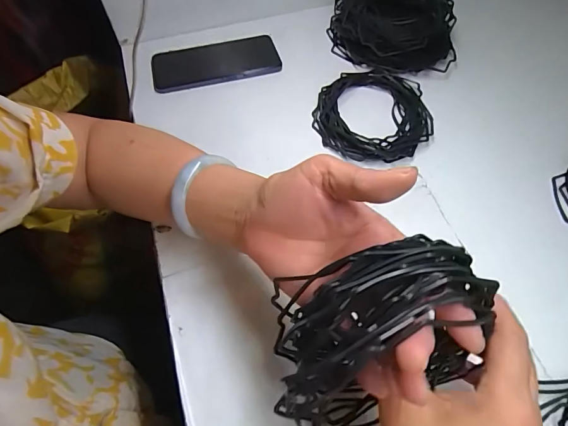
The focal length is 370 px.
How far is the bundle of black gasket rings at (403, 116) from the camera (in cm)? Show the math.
Edge pixels: (312, 117), (433, 118)
Actual span parallel to the image plane ≈ 14.2 cm
Apparent span = √((433 - 312)² + (118 - 117)²) = 121 px
Depth = focal length · actual span / apparent span = 370 · 14.2 / 121 = 43.4 cm
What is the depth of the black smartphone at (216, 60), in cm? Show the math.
Edge pixels: (152, 76), (278, 53)
Actual span parallel to the image plane ≈ 17.1 cm
Apparent span = √((278 - 152)² + (76 - 53)²) = 128 px
Depth = focal length · actual span / apparent span = 370 · 17.1 / 128 = 49.4 cm
